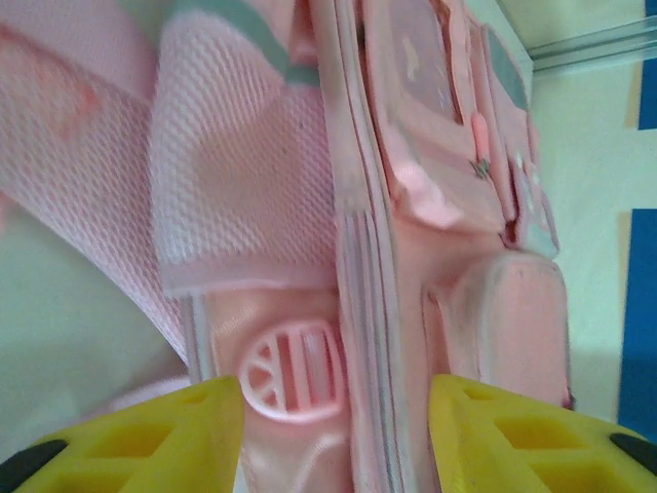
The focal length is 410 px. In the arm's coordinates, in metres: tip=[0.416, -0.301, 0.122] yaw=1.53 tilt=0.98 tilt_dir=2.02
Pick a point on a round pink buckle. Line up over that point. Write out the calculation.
Round pink buckle: at (293, 370)
Spot straight below the gripper: (214, 359)
Gap right in the image ≈ 0.022 m
Gap up in the image ≈ -0.008 m
Image right, in the arm's axes = (cos(yaw), sin(yaw)) = (cos(1.53), sin(1.53)) = (0.041, 0.999)
Image up, in the arm's axes = (-sin(yaw), cos(yaw)) = (-0.999, 0.041)
Move = gap right × image right + gap up × image up = 0.022 × (0.041, 0.999) + (-0.008) × (-0.999, 0.041) = (0.009, 0.022) m
Goal = tip + move = (0.416, -0.301) + (0.009, 0.022) = (0.425, -0.279) m
Distance to move = √(0.009² + 0.022²) = 0.024 m
Lined up before the move (within 0.02 m)? 0.024 ≥ 0.02, so no
